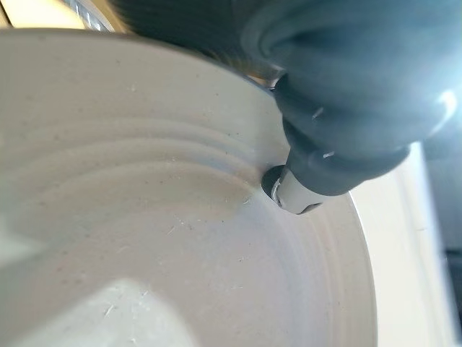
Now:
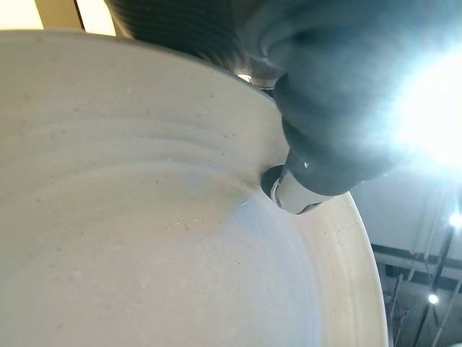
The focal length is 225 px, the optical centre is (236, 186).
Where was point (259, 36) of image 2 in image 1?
on the gripper
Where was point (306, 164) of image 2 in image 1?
moved
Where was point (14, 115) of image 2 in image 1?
moved
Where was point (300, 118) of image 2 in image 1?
on the gripper
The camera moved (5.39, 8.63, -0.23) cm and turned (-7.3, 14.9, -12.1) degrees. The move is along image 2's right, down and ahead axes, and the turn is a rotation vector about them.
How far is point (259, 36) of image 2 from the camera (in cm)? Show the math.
In image 1: it moves with the camera, so can't triangulate
Depth: about 5.3 cm
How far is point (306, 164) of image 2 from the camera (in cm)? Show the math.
In image 1: it moved, so can't triangulate
Depth: about 7.0 cm
